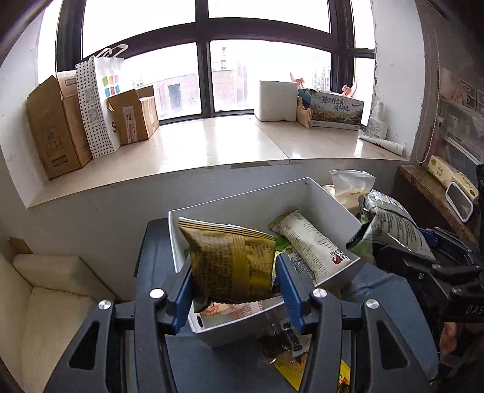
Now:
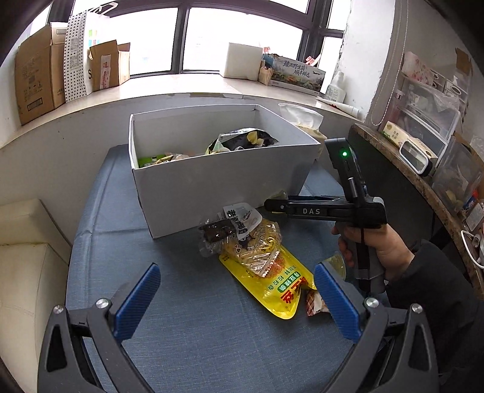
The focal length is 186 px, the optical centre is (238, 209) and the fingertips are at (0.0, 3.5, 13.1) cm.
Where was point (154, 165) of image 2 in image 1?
[216, 325]
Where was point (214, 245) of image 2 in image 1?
[270, 359]
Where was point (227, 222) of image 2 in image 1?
[283, 336]
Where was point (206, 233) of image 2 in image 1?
[263, 347]
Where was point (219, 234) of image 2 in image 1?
[276, 351]
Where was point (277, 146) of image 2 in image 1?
[337, 271]
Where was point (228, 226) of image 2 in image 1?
[284, 345]
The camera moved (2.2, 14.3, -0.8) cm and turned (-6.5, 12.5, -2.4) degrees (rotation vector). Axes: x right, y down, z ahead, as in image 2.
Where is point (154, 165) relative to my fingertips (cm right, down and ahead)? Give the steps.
Match in image 1: (216, 325)
Lens distortion: too large to triangulate
Depth by eye ≈ 17.0 cm
Right of the camera ≈ -8.5 cm
Down from the camera ≈ -4.5 cm
From the fingertips = (right, down, depth) - fingertips = (-8.5, -4.5, 17.0) - (0.0, 3.5, 13.1) = (-8.5, -8.0, 3.9) cm
Between the fingers? no
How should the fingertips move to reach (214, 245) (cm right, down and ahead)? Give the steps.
Match in image 1: (270, 359)
Lens distortion: too large to triangulate
Depth by eye ≈ 23.1 cm
Right of the camera = (x - centre x) × depth / focal length = (214 - 238) × 23.1 / 186 = -3.0 cm
Down from the camera = (y - centre y) × depth / focal length = (245 - 209) × 23.1 / 186 = 4.5 cm
From the fingertips = (right, down, depth) - fingertips = (-3.0, 4.5, 23.1) - (0.0, 3.5, 13.1) = (-3.0, 1.0, 10.0) cm
Between the fingers? no
